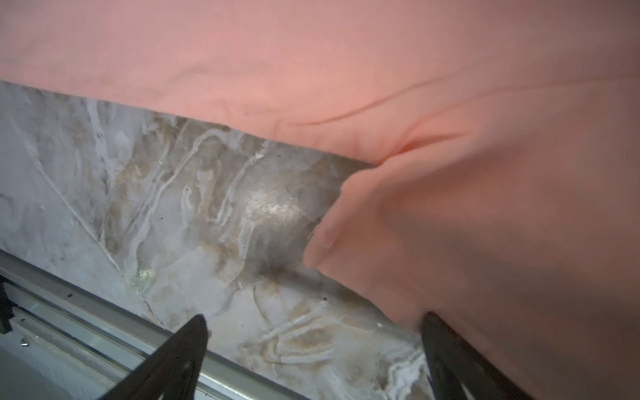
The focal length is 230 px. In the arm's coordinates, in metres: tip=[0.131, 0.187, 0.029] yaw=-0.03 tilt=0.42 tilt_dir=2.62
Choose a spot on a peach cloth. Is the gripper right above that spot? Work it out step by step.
Peach cloth: at (485, 97)
Spot straight below the gripper: (324, 300)
Gap right in the image ≈ 0.051 m
Gap up in the image ≈ 0.083 m
Image right, in the arm's axes = (cos(yaw), sin(yaw)) = (cos(-0.03), sin(-0.03)) = (1.000, -0.030)
Image up, in the arm's axes = (-sin(yaw), cos(yaw)) = (0.030, 1.000)
Move = gap right · image right + gap up · image up = 0.051 · (1.000, -0.030) + 0.083 · (0.030, 1.000) = (0.053, 0.081) m
New position = tip + move = (0.131, 0.187) + (0.053, 0.081) = (0.184, 0.268) m
Distance to move = √(0.053² + 0.081²) = 0.097 m
Lined up (within 0.02 m)? 0.097 ≥ 0.02, so no
